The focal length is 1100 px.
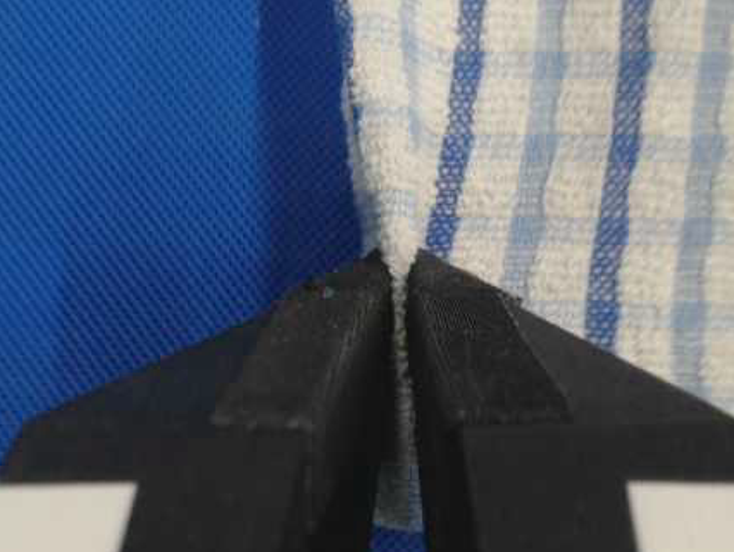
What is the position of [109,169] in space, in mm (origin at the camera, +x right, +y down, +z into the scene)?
(-42, -17, 178)

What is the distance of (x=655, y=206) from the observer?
0.18m

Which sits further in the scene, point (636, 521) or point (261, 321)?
point (261, 321)

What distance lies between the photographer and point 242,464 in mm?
93

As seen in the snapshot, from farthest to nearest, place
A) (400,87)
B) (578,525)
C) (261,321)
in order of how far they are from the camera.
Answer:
1. (400,87)
2. (261,321)
3. (578,525)

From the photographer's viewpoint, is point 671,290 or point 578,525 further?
point 671,290

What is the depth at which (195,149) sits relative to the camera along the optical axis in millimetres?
177

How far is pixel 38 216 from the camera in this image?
0.582ft

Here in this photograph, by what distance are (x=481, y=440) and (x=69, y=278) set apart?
0.342 feet

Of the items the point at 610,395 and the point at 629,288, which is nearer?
the point at 610,395

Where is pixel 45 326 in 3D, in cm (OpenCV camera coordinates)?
(-5.1, 0.8, 17.7)

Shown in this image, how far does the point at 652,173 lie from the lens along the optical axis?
176 millimetres

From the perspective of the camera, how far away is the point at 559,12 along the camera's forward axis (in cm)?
17.8

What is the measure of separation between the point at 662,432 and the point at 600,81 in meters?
0.10

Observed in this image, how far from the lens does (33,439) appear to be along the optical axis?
9.6cm

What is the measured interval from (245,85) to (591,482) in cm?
10.8

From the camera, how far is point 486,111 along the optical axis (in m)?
0.18

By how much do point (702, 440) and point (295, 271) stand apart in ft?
0.32

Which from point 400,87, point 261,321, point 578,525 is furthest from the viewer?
point 400,87

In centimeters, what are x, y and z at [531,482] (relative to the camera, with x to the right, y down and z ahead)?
(1.3, 1.6, 8.7)

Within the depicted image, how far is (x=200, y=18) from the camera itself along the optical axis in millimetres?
178
